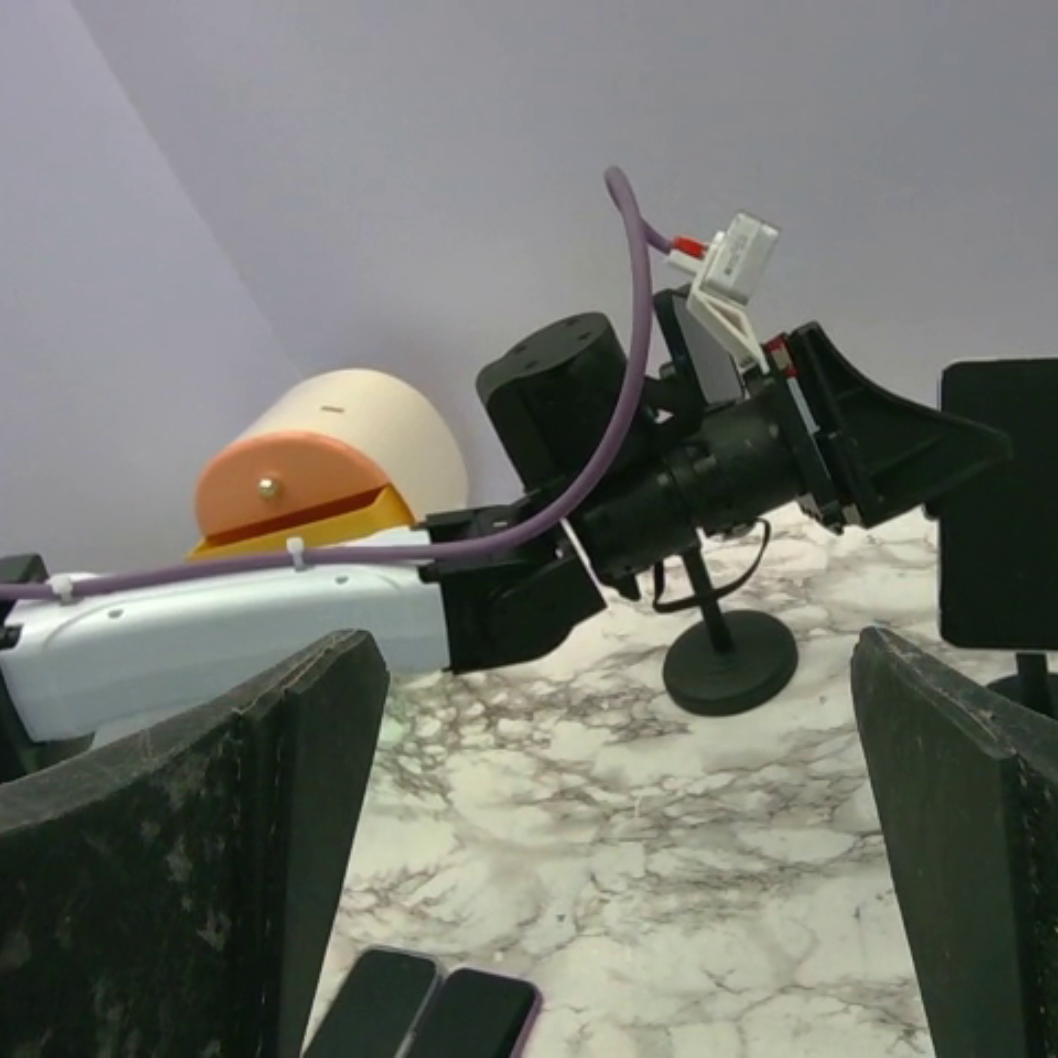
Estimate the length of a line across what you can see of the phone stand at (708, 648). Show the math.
Physical size ~ 9.7 cm
Edge pixels: (668, 694), (742, 611)
Size in the image = sqrt((742 - 668)**2 + (694 - 611)**2) = 111 px
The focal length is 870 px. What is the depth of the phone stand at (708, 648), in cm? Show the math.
Depth = focal length * physical size / size in the image = 870 * 9.7 / 111 = 76.0 cm
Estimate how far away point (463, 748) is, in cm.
74.5
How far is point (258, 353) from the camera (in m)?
1.04
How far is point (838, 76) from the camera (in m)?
0.67
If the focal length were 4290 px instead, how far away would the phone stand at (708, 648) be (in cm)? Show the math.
Depth = focal length * physical size / size in the image = 4290 * 9.7 / 111 = 374.9 cm
